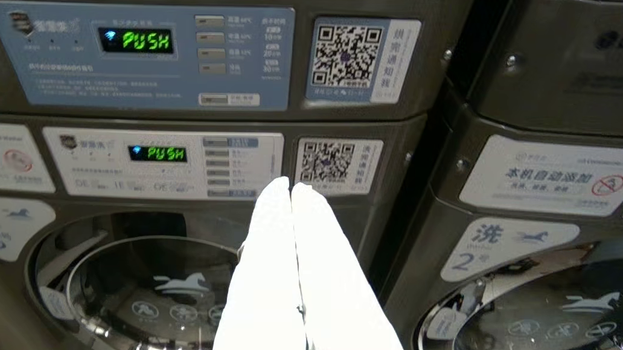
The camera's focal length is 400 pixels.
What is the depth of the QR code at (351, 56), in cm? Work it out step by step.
Actual size: about 6.2 cm
Opposite edges: (313, 54), (376, 58)
Apparent size = sqrt((376 - 313)^2 + (58 - 54)^2) = 63 px
Distance from the camera = focal length * actual size / apparent size = 400 * 6.2 / 63 = 39.4 cm
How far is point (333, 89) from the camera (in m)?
0.41
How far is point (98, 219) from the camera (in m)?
0.58
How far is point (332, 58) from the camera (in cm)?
39.1
